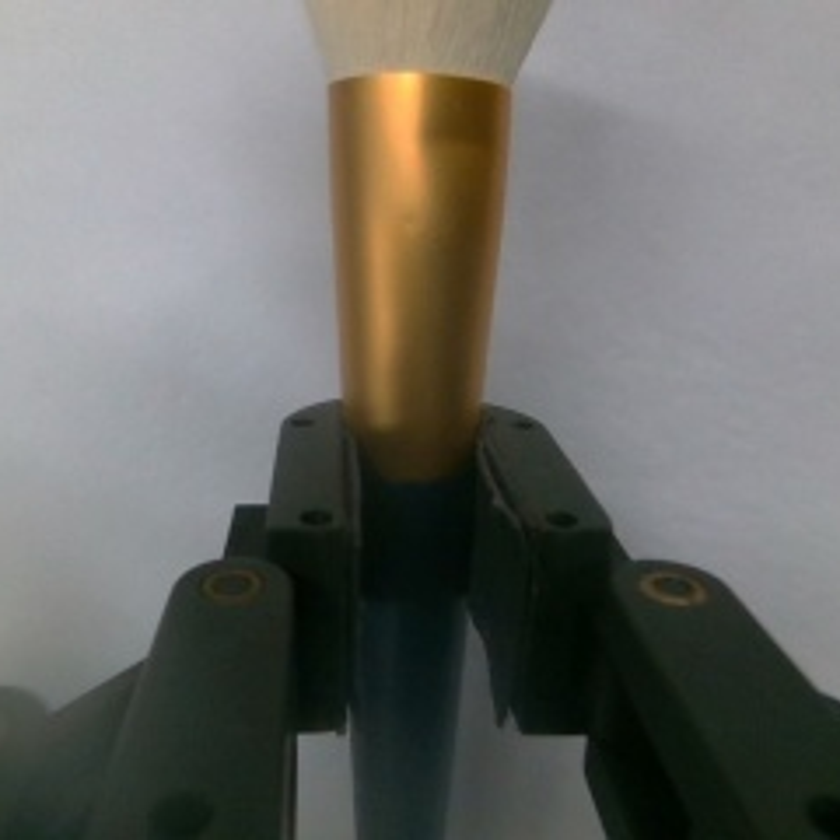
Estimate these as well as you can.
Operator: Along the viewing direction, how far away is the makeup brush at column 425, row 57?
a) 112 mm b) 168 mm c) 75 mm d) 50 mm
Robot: c)
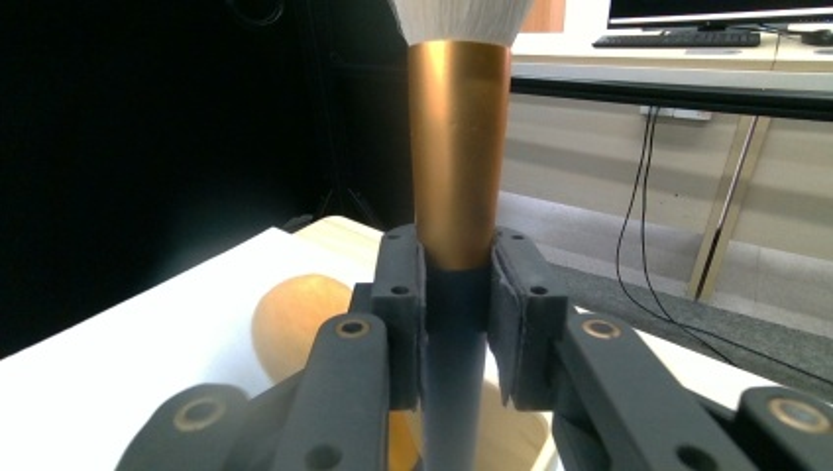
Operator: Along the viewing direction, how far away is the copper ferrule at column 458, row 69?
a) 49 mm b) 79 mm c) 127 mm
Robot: b)
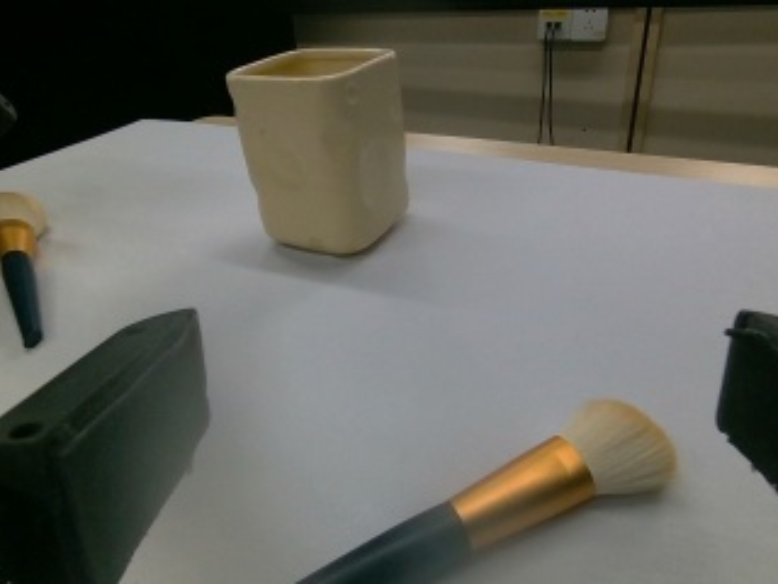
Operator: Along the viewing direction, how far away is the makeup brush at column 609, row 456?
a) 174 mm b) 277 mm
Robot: a)
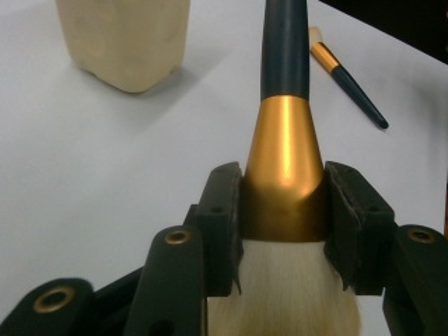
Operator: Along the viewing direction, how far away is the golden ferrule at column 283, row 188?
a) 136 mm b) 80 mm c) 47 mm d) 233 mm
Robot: b)
